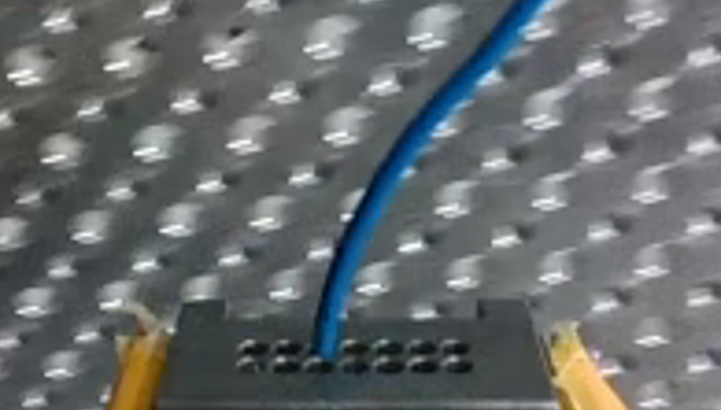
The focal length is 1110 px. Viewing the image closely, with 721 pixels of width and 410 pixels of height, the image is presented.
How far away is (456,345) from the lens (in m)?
0.12

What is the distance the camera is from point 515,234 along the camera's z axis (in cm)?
23.9

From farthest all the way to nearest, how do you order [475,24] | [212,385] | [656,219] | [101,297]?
1. [101,297]
2. [656,219]
3. [475,24]
4. [212,385]

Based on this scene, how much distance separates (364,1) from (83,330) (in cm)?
10.8

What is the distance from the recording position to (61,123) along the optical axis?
0.23m

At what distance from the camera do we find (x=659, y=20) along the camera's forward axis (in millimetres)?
207

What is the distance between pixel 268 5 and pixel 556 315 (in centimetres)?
9.6

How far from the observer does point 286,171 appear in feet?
0.76

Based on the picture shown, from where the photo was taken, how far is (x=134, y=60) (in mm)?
219

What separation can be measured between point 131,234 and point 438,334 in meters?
0.14

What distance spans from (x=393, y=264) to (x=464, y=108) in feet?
0.14

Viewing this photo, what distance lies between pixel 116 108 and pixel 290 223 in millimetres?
44

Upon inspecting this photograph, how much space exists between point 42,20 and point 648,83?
0.12m

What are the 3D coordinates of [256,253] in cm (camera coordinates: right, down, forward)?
(-2.3, 1.1, 24.4)

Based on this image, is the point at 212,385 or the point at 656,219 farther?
the point at 656,219

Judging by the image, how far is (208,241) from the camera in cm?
24.3

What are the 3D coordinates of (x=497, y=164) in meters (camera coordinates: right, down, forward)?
(0.028, -0.008, 0.228)

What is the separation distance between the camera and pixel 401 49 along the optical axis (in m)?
0.21

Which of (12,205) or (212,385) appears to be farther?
(12,205)

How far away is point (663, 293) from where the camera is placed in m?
0.24

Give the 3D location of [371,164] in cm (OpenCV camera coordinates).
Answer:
(0.2, -0.8, 23.0)

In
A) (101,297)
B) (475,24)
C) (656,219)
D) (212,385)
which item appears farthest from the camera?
(101,297)
